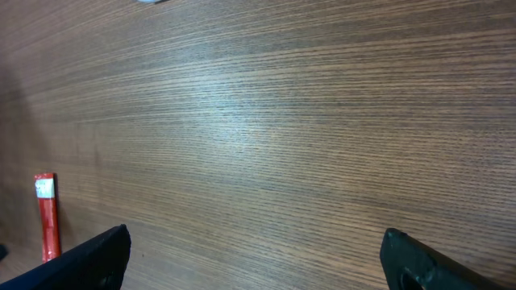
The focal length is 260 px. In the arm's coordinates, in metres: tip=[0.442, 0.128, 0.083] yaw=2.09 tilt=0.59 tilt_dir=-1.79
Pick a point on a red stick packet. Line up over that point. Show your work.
Red stick packet: at (45, 192)
Where the gripper would land: (316, 190)
Offset right in the image ≈ -0.347 m
Offset up in the image ≈ -0.040 m
Image right, in the arm's axes = (cos(yaw), sin(yaw)) = (cos(2.09), sin(2.09)) = (-0.496, 0.868)
Image up, in the arm's axes = (-sin(yaw), cos(yaw)) = (-0.868, -0.496)
Move = offset right × image right + offset up × image up = -0.347 × (-0.496, 0.868) + (-0.040) × (-0.868, -0.496) = (0.207, -0.281) m
Goal = tip + move = (0.442, 0.128) + (0.207, -0.281) = (0.649, -0.153) m
Distance to move = √(0.207² + (-0.281)²) = 0.349 m
Lined up already (within 0.02 m)? 0.349 ≥ 0.02, so no
